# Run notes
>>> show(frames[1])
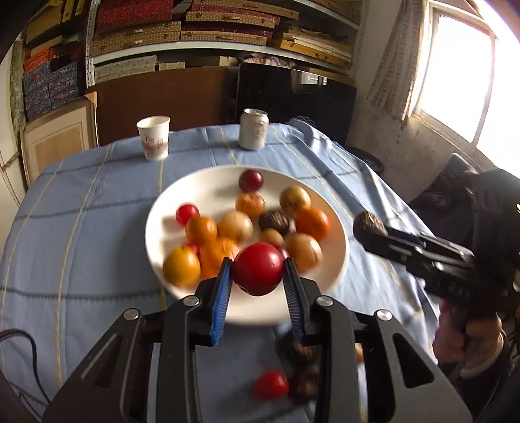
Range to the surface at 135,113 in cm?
89.4

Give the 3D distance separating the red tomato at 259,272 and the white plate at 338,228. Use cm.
18.7

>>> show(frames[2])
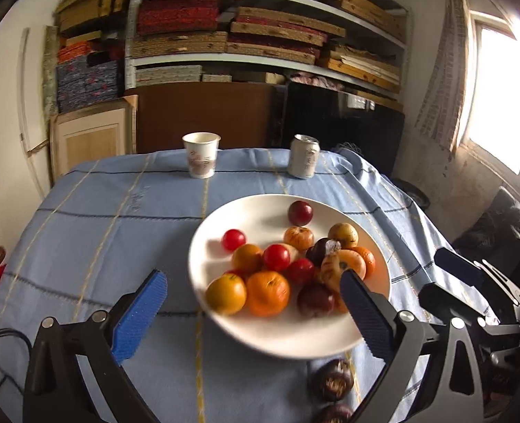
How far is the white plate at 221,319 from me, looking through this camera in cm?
16.8

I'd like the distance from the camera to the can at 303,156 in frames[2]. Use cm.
44.3

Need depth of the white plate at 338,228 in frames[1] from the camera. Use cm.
25.8

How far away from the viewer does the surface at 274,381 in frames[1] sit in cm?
12.3

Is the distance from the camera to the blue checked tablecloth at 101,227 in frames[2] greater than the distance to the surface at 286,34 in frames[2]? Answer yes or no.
no

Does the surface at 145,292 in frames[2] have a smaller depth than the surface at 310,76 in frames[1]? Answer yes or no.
yes

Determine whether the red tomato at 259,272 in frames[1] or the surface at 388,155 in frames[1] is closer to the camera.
red tomato at 259,272 in frames[1]

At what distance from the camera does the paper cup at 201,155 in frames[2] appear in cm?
39.5

